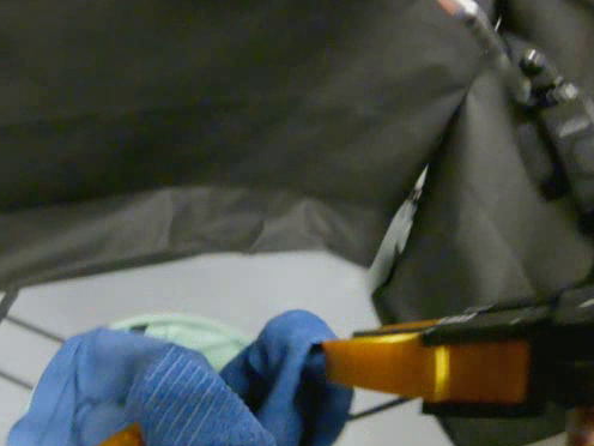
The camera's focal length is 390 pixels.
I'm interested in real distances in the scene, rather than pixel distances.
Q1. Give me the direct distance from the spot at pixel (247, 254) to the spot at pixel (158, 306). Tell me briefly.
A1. Close to 0.379 metres.

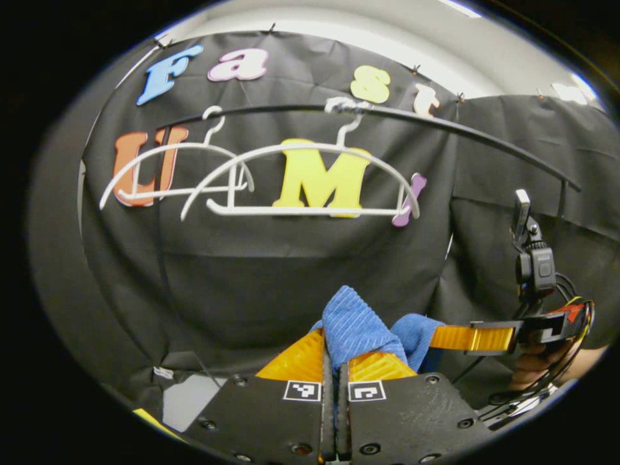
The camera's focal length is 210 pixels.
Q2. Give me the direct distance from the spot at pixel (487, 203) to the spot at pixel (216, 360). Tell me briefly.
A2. Close to 1.662 metres.

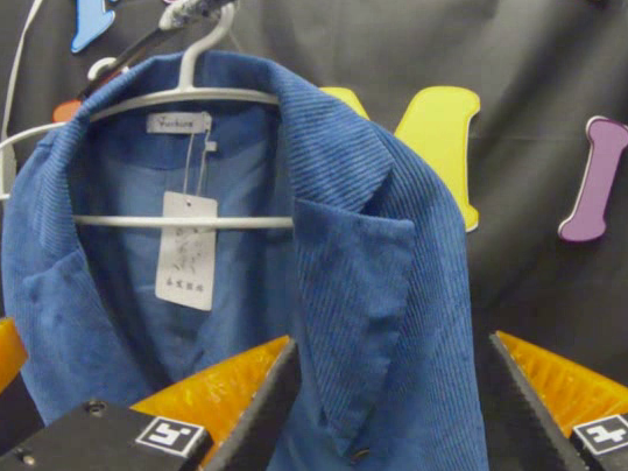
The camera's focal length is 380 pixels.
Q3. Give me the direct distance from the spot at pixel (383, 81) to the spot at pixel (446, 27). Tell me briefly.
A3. Close to 0.185 metres.

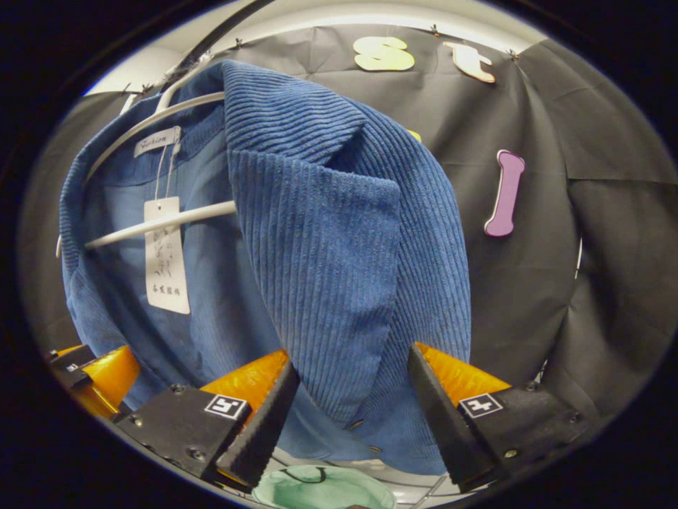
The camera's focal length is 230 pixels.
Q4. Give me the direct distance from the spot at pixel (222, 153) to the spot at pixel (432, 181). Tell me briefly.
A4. Close to 0.119 metres.

